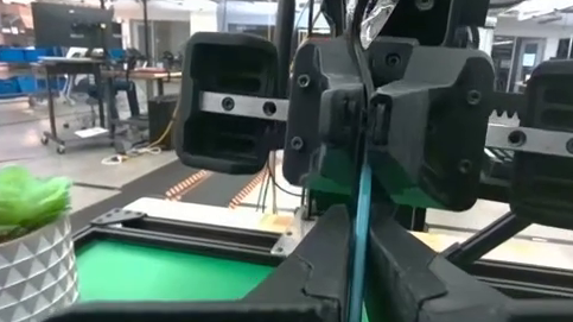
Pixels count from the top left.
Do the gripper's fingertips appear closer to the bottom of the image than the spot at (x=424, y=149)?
yes
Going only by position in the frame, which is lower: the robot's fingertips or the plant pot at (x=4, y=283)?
the plant pot at (x=4, y=283)
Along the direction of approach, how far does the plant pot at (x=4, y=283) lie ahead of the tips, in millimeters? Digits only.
160
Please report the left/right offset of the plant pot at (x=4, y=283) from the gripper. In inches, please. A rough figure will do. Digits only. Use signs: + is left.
+11
